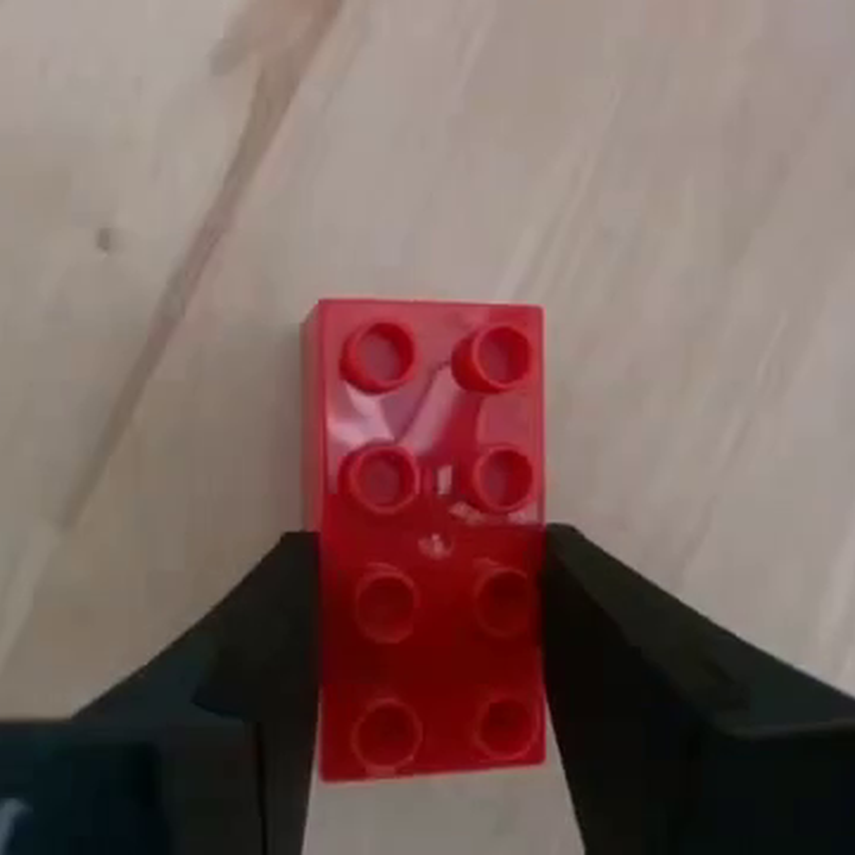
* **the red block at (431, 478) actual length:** 6cm
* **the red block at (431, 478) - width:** 3cm
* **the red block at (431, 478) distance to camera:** 10cm
